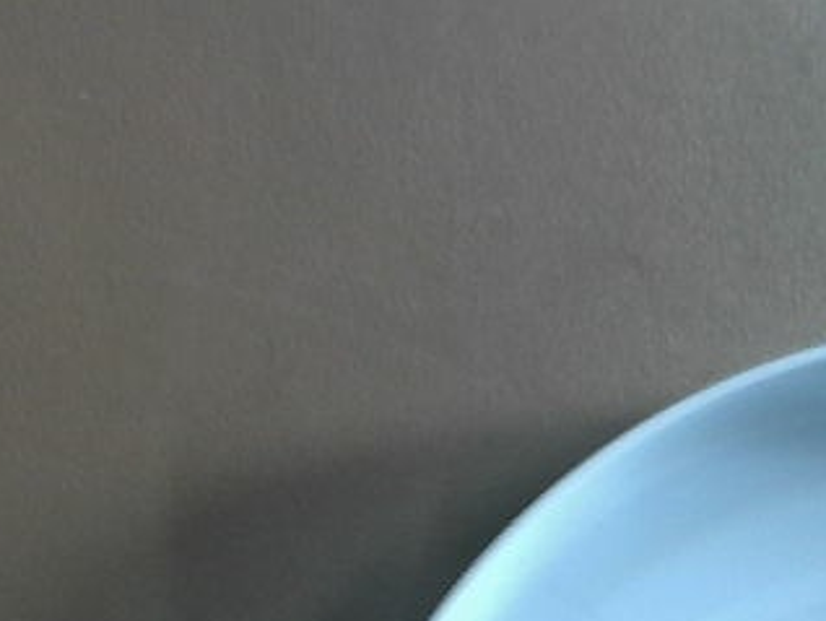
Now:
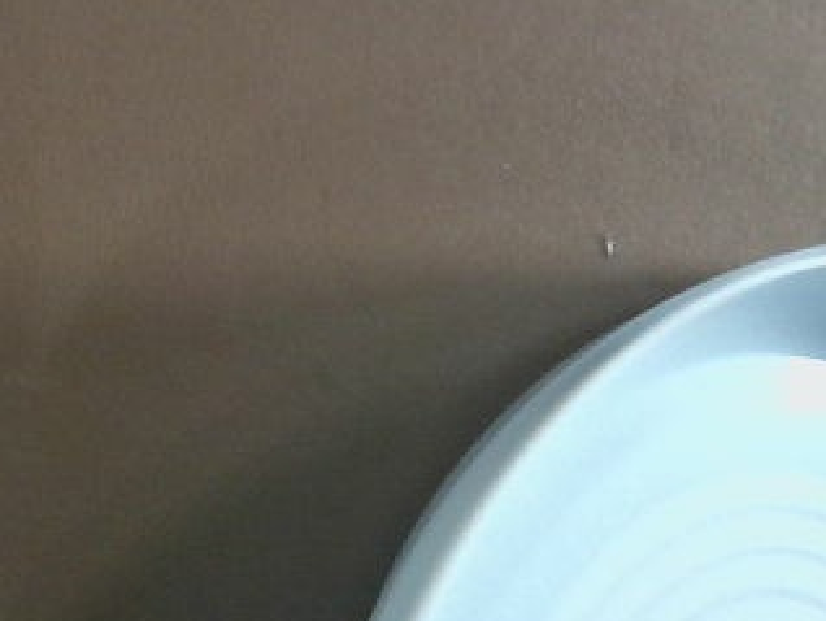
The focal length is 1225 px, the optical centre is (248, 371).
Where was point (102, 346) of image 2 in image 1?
out of view
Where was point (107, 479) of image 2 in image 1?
out of view
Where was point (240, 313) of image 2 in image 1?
out of view
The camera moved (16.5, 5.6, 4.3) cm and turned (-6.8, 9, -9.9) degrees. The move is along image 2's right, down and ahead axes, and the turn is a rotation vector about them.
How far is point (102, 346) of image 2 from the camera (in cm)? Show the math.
In image 1: out of view, so can't triangulate
Depth by eye ≈ 19.1 cm
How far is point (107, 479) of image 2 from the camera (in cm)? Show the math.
In image 1: out of view, so can't triangulate
Depth by eye ≈ 19.5 cm
